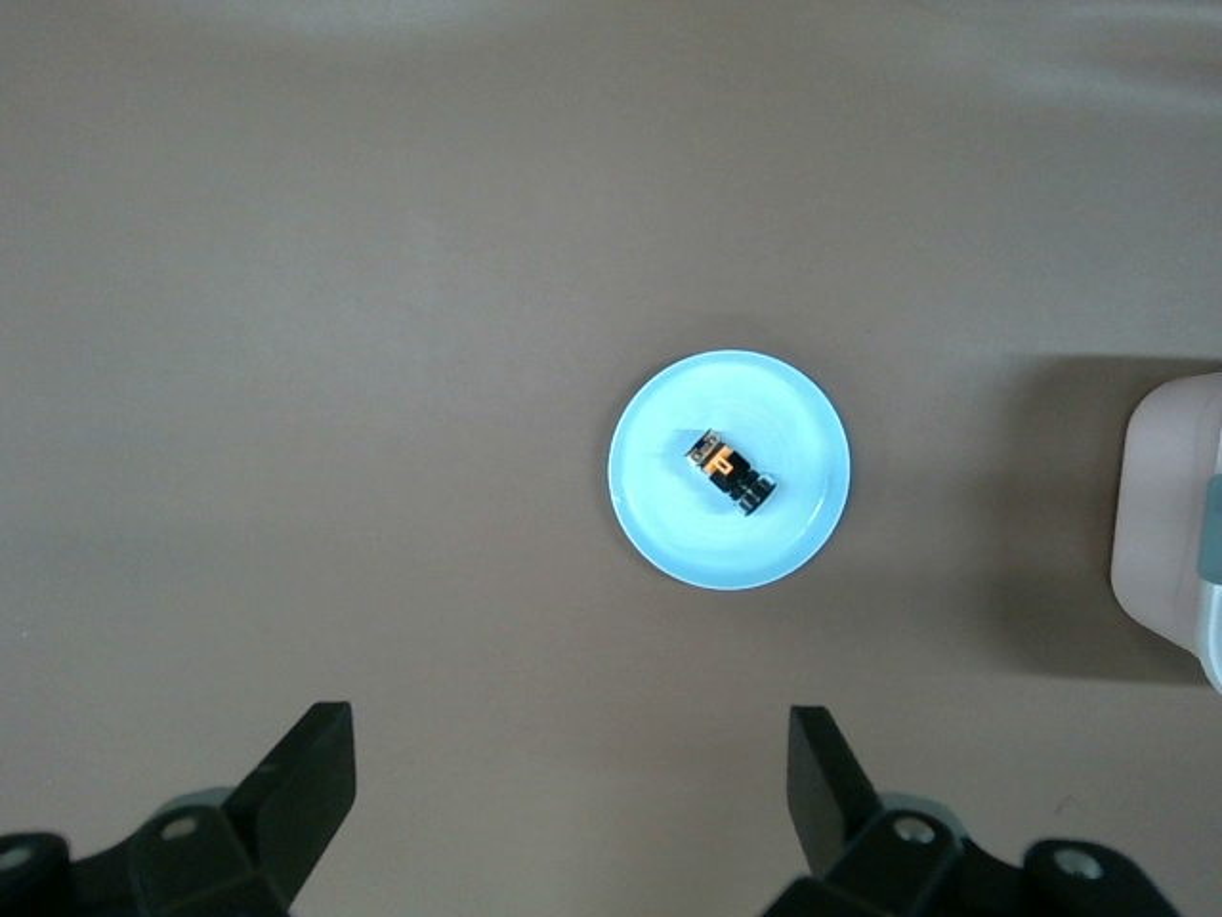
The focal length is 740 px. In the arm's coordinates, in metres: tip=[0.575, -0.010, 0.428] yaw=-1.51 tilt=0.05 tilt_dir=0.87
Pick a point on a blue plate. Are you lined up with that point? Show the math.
Blue plate: at (766, 409)
Spot straight below the gripper: (622, 516)
Offset right in the picture ≈ 0.113 m
Offset up in the picture ≈ 0.080 m
Picture right, in the arm's axes = (cos(yaw), sin(yaw)) = (cos(-1.51), sin(-1.51)) = (0.061, -0.998)
Picture up, in the arm's axes = (-sin(yaw), cos(yaw)) = (0.998, 0.061)
Move = offset right × picture right + offset up × picture up = 0.113 × (0.061, -0.998) + 0.080 × (0.998, 0.061) = (0.087, -0.108) m
Target = tip + move = (0.575, -0.010) + (0.087, -0.108) = (0.662, -0.118) m
Length of the move = √(0.087² + (-0.108)²) = 0.139 m
Lined up (within 0.02 m)? 0.139 ≥ 0.02, so no
